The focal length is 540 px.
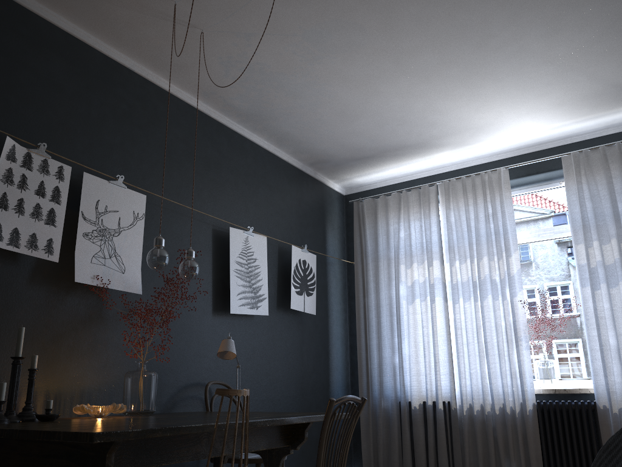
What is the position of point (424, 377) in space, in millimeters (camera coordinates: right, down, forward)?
(1037, 1236, 4931)

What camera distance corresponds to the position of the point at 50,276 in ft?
9.58

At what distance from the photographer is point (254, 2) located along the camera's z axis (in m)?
3.10

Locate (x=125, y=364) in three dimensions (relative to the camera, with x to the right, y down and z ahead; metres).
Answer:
(-1.11, 0.73, 3.24)

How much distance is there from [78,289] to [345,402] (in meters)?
1.67

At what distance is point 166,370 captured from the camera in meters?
3.50

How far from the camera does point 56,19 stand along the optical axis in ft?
10.4

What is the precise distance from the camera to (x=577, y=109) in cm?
434

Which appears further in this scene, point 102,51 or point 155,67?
point 155,67

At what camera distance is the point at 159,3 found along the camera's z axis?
310 centimetres

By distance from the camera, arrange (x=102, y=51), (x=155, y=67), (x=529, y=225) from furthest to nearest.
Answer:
1. (x=529, y=225)
2. (x=155, y=67)
3. (x=102, y=51)

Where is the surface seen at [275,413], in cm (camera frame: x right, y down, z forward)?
(-19, 93, 291)

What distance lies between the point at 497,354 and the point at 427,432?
37.2 inches

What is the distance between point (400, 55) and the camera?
142 inches

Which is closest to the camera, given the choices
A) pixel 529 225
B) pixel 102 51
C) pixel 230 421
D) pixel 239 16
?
pixel 230 421

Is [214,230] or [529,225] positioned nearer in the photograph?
[214,230]

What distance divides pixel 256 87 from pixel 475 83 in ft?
5.27

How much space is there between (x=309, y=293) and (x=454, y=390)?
5.00 ft

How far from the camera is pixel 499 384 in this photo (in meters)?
4.53

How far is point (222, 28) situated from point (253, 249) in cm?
170

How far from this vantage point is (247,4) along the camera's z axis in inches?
123

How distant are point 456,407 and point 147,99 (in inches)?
138
